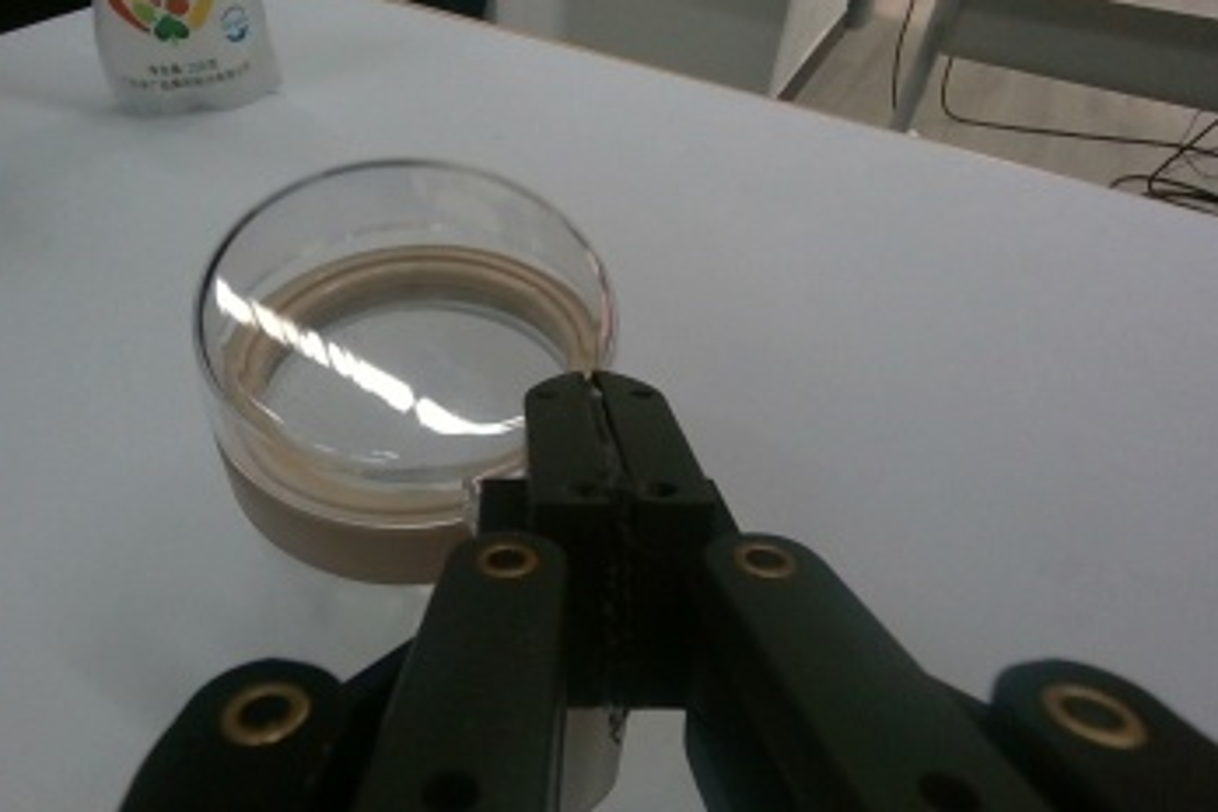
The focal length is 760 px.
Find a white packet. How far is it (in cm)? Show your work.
Location: (183, 19)
Endpoints: (99, 42), (267, 42)
Span in pixels = 267 − 99 = 168 px
Real span ≈ 8.4 cm
Distance = focal length × real span ÷ span in pixels = 760 × 8.4 ÷ 168 = 38.0 cm
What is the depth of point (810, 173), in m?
0.389
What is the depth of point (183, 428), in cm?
26.2
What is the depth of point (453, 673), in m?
0.057
